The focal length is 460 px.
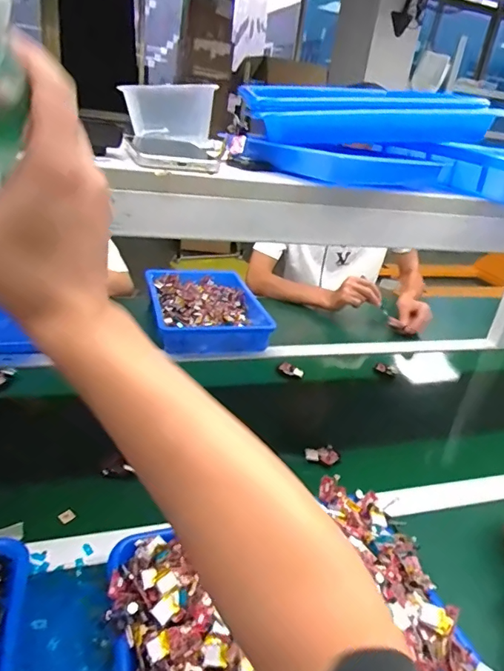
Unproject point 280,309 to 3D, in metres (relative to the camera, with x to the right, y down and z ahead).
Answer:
(0.079, -0.070, 1.281)

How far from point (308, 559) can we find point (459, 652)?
1.118 ft

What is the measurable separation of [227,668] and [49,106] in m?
0.424

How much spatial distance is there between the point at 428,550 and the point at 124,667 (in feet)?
1.265

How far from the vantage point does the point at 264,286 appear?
131.0 cm

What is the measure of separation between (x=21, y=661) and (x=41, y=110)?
0.458 meters

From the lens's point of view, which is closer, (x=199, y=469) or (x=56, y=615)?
(x=199, y=469)

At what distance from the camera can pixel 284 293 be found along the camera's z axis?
1292mm

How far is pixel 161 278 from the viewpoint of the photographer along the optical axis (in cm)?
117.6

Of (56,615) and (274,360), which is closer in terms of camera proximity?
(56,615)

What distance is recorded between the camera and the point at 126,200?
37.7 centimetres

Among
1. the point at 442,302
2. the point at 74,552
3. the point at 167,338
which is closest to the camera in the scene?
the point at 74,552

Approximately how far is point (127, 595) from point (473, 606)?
41.5cm

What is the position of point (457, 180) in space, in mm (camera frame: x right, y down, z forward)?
(235, -178, 531)

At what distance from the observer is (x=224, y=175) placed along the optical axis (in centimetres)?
41.8

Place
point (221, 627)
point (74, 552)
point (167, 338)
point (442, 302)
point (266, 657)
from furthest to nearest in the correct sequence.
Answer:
point (442, 302), point (167, 338), point (74, 552), point (221, 627), point (266, 657)

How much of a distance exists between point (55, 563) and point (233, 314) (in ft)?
2.223

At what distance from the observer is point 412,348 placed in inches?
43.23

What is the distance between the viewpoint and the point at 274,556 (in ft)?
0.723

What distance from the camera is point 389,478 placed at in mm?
787

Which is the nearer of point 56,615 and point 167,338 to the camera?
point 56,615

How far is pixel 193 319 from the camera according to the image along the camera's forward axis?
105.9 cm

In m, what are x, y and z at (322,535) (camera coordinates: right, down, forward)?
(0.034, 0.098, 0.228)
